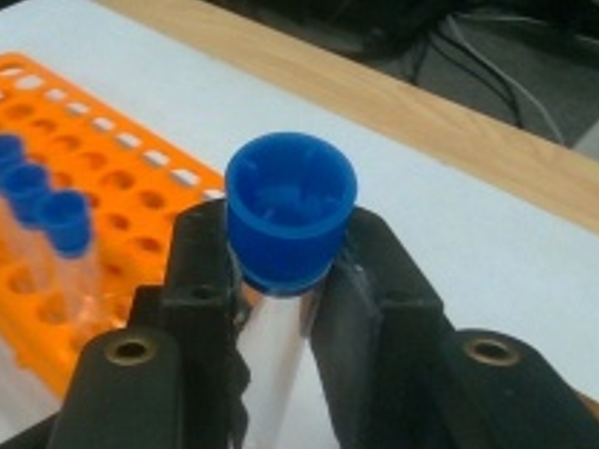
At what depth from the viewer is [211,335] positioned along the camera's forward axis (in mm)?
76

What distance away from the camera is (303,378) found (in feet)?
0.941

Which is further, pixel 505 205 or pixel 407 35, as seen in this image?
pixel 407 35

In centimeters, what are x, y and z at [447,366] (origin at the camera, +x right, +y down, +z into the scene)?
(1.6, 1.6, 7.2)

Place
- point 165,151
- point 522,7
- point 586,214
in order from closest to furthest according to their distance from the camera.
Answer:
1. point 165,151
2. point 586,214
3. point 522,7

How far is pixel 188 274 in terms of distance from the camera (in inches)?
3.15

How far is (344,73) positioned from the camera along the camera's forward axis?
0.516m

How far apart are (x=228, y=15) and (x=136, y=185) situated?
0.329 metres

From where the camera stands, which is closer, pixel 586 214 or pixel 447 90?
pixel 586 214

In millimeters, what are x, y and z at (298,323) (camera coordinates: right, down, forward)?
(-1, 15, 93)

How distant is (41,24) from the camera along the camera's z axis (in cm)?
50.8

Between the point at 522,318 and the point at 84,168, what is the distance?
0.231 metres

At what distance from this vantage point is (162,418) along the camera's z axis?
0.193ft

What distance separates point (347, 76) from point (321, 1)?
113.9 cm

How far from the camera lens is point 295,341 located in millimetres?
96

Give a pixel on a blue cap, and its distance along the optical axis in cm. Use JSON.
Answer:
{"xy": [292, 254], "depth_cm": 7.8}

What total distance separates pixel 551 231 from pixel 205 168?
19.6 cm

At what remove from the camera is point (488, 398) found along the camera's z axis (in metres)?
0.066
